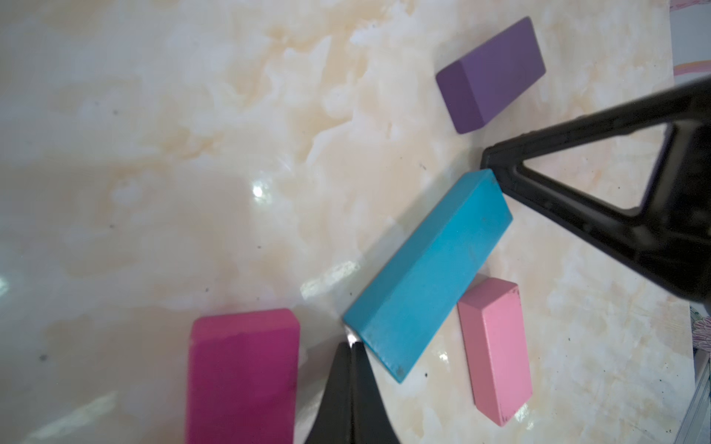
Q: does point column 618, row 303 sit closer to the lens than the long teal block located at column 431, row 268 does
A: no
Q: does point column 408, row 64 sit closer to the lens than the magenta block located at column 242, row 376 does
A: no
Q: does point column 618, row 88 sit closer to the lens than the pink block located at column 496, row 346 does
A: no
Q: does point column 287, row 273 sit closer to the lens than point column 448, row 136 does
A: yes
